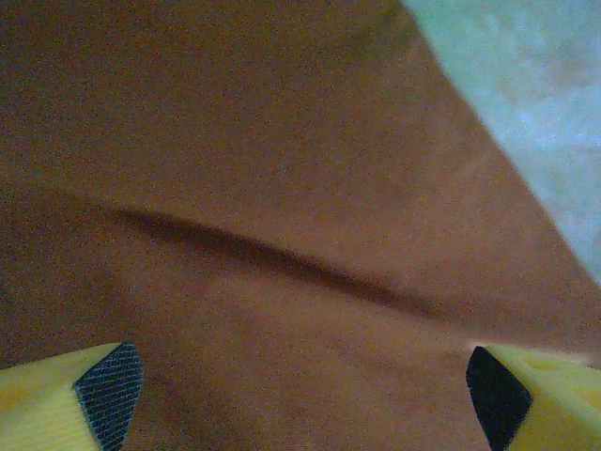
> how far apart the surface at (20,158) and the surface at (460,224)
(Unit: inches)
8.8
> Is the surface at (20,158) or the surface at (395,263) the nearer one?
surface at (20,158)
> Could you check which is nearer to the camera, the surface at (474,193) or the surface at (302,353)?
surface at (302,353)
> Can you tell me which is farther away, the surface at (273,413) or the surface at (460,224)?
surface at (460,224)
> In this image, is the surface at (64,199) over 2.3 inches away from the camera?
yep
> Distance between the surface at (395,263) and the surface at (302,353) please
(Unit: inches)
2.8
